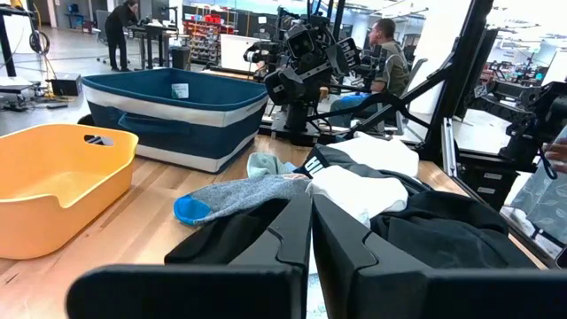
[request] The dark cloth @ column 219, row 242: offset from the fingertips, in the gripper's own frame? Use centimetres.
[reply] Left: 8.2 centimetres, down: 12.9 centimetres and forward: 16.2 centimetres.
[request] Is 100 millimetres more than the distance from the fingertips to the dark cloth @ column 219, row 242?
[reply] No.
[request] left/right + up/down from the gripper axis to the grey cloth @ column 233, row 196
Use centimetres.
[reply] Left: 7.5 centimetres and down: 10.4 centimetres.
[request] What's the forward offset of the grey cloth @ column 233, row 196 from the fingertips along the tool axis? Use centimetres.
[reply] About 22.1 centimetres.
